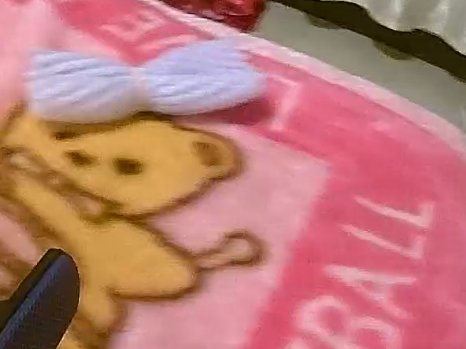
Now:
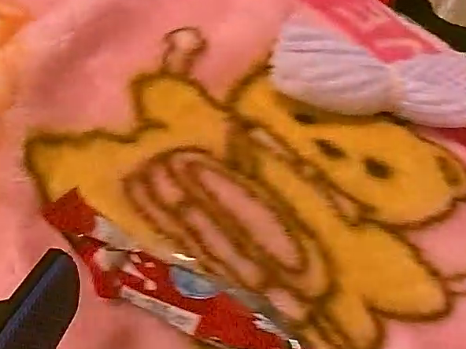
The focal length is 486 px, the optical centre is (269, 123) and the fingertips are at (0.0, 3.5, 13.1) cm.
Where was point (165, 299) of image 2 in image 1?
out of view
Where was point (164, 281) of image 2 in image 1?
out of view
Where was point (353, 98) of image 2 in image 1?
[93, 108]
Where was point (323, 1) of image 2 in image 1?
[92, 22]
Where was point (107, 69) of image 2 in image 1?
out of view
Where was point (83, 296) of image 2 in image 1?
out of view
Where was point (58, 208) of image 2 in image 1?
out of view
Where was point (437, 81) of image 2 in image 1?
[192, 70]
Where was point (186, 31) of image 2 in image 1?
out of view
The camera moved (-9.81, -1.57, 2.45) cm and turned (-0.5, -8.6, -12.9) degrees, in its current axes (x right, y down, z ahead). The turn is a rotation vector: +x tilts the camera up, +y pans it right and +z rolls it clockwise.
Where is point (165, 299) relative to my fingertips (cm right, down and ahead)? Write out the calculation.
In image 1: out of view, so can't triangulate
Depth by eye ≈ 14.3 cm
Right of the camera ≈ -3.3 cm
Down from the camera ≈ 5.5 cm
From the fingertips = (right, down, depth) - fingertips = (-3.3, 5.5, 14.3) - (0.0, 3.5, 13.1) = (-3.3, 2.0, 1.2) cm
If I closed now, would that point be between the fingertips? no
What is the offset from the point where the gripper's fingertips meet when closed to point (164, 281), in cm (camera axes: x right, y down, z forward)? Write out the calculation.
In image 1: out of view, so can't triangulate
Depth by eye ≈ 14.2 cm
Right of the camera ≈ -3.2 cm
Down from the camera ≈ 4.9 cm
From the fingertips = (right, down, depth) - fingertips = (-3.2, 4.9, 14.2) - (0.0, 3.5, 13.1) = (-3.2, 1.4, 1.1) cm
If I closed now, would that point be between the fingertips? maybe
